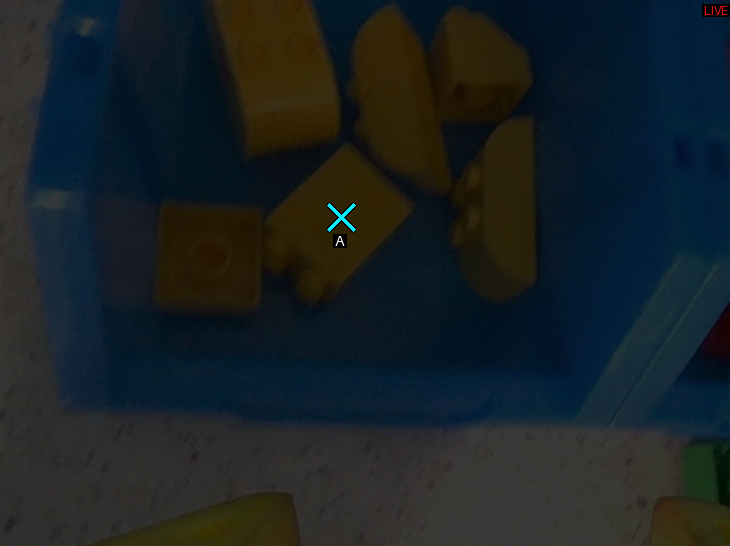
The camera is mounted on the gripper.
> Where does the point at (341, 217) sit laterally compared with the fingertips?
4 centimetres left, approximately.
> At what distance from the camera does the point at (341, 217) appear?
That's 23 centimetres.
